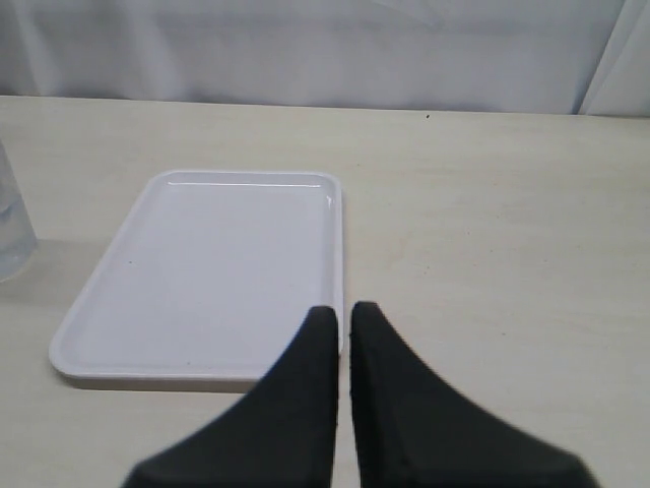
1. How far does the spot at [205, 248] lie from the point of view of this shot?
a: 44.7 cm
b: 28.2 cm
a
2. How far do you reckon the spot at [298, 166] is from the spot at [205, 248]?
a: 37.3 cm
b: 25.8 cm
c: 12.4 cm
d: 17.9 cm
d
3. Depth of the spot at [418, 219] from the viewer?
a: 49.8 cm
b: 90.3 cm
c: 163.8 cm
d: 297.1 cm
a
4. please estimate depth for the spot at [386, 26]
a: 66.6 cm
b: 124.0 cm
a
